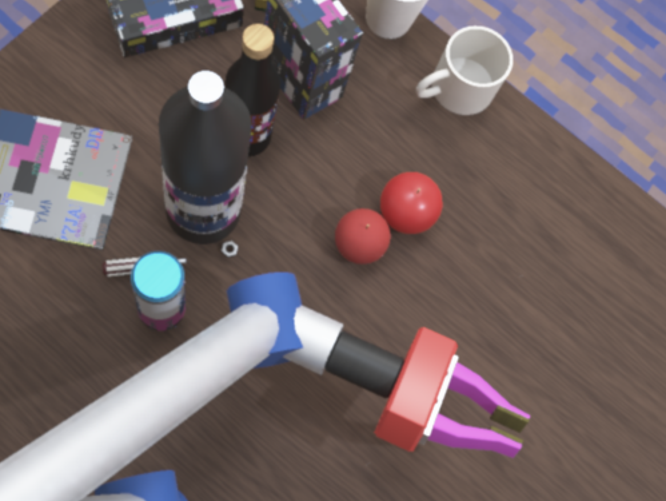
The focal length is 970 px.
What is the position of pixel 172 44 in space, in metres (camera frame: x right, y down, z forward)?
(-0.199, -0.255, 1.192)

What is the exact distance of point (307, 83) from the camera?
110.7 centimetres

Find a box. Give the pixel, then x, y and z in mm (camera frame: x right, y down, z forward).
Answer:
[311,42], at (-23, -225, 1041)

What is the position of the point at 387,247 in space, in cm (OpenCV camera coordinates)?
(6.2, -0.3, 111.4)

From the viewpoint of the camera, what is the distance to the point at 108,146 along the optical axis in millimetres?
1132

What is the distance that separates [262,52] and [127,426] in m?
0.40

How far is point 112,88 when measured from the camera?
116.6cm

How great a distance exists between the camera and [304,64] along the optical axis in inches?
42.61

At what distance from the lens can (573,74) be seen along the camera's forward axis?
6.578 feet

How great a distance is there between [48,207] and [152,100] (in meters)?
0.18

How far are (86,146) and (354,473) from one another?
483 mm

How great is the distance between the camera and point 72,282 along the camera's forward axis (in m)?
1.09

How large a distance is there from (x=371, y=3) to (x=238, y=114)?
1.190 ft

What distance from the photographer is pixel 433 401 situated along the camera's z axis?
93.7 cm

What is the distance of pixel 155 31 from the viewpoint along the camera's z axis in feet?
3.77

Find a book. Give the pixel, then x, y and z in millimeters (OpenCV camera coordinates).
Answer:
(27,175), at (-352, -86, 1108)

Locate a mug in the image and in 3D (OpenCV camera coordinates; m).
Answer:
(474, 64), at (0.180, -0.237, 1.237)
